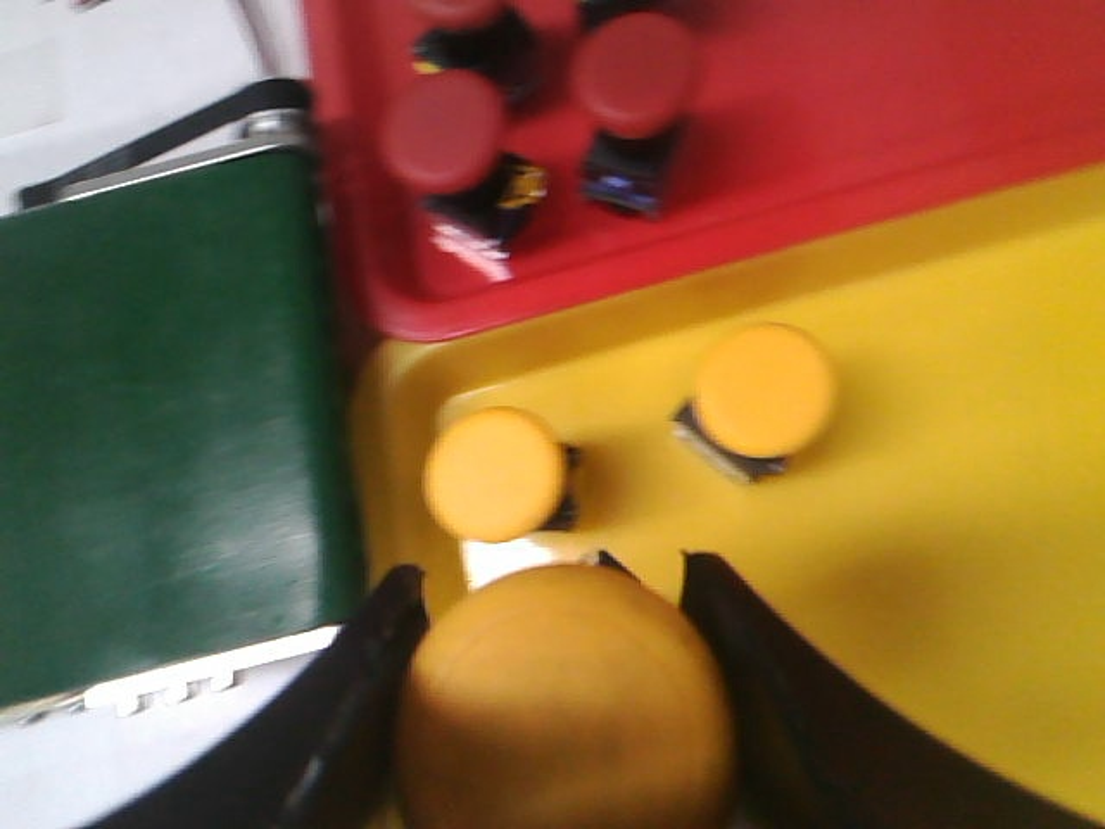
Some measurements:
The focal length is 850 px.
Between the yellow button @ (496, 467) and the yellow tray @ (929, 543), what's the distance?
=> 159 millimetres
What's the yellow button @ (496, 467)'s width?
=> 40 millimetres
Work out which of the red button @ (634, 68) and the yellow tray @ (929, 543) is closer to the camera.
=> The red button
